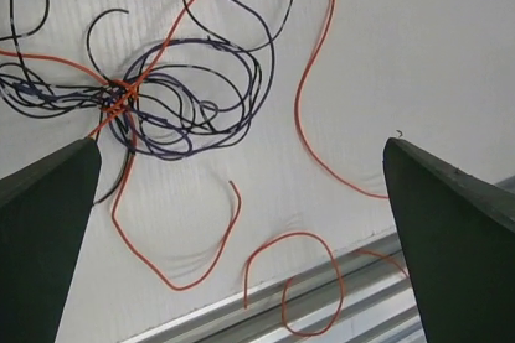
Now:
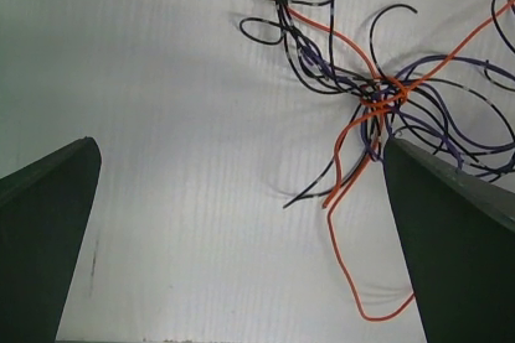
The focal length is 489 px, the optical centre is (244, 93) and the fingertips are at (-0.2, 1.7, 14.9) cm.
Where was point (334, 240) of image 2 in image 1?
[126, 234]
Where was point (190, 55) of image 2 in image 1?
out of view
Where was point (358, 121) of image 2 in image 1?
[99, 129]
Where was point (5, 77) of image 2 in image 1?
out of view
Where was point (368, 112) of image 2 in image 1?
[108, 117]
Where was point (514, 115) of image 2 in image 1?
[237, 76]
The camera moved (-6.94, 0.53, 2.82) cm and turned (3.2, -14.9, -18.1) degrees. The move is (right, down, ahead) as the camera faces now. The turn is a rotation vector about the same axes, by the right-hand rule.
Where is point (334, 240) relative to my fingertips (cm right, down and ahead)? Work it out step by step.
In image 1: (126, 234)
Lens distortion: small
With the camera's turn undone = (126, 234) rotated by (-3.2, 14.9, 18.1) degrees = (212, 234)
Disparity in x = 212 - 334 = -122 px
Pixels from centre = 212 - 244 = -32 px
Depth = (focal length · move right - pixels from centre · move ahead) / disparity = (489 · (-6.94) - (-32) · 2.82) / (-122) = (-3393.66 - (-90.24)) / (-122) = -3303.42 / (-122) = 27.1 cm
Right of the camera = (x - centre x) · depth / focal length = (334 - 244) · 27.1 / 489 = 5.0 cm
Down from the camera = (y - centre y) · depth / focal length = (240 - 93) · 27.1 / 489 = 8.1 cm
Offset = (right, down, depth) - fingertips = (5.0, 8.1, 27.1) - (-0.2, 1.7, 14.9) = (5.2, 6.4, 12.2) cm
Would closing now pinch that exact spot? no
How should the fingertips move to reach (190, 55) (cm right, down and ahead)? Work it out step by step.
In image 1: out of view, so can't triangulate
Estimated depth ≈ 23.9 cm
Right of the camera = (x - centre x) · depth / focal length = (190 - 244) · 23.9 / 489 = -2.6 cm
Down from the camera = (y - centre y) · depth / focal length = (55 - 93) · 23.9 / 489 = -1.9 cm
Offset = (right, down, depth) - fingertips = (-2.6, -1.9, 23.9) - (-0.2, 1.7, 14.9) = (-2.4, -3.6, 9.0) cm
Would closing now pinch that exact spot? no
